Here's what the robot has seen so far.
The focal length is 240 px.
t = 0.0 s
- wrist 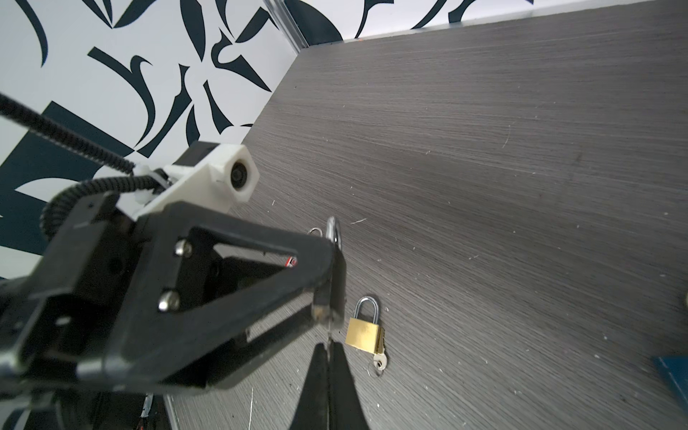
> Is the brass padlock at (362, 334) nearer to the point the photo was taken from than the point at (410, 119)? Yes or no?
Yes
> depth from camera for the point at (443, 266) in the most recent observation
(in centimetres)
25.3
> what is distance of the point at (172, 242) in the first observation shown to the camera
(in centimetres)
10.0
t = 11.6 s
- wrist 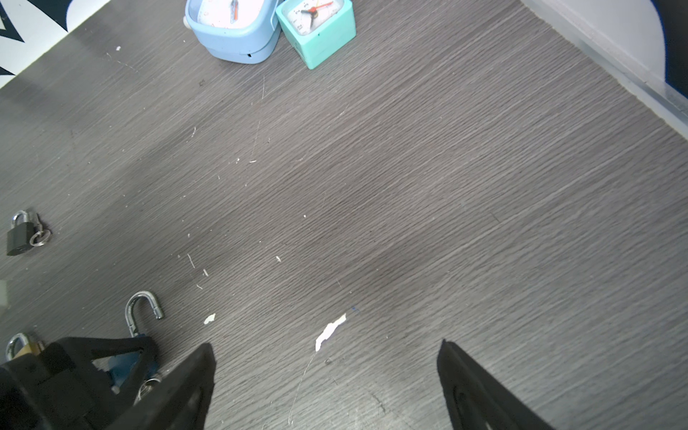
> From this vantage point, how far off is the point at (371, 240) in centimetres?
20.1
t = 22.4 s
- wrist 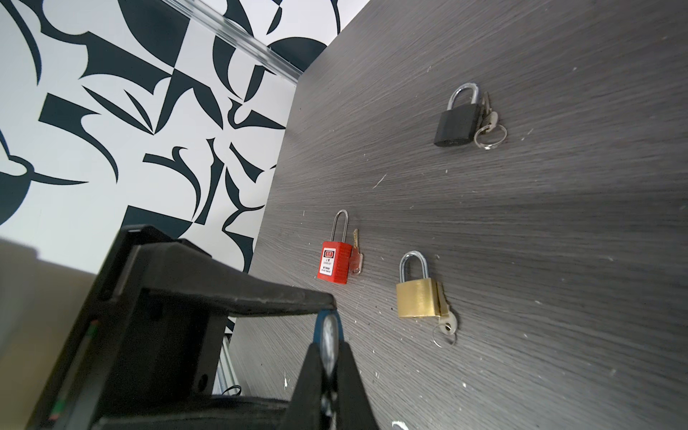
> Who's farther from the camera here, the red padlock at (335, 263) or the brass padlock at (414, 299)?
red padlock
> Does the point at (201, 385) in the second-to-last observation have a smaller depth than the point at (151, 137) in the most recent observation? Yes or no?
Yes
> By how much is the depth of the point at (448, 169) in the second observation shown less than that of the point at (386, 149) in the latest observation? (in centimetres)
9.3
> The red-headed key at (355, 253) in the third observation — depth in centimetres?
28.7
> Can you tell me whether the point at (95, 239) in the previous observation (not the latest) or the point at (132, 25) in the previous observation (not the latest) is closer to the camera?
point at (95, 239) in the previous observation (not the latest)
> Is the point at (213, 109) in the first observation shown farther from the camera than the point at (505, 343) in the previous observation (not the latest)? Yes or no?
Yes
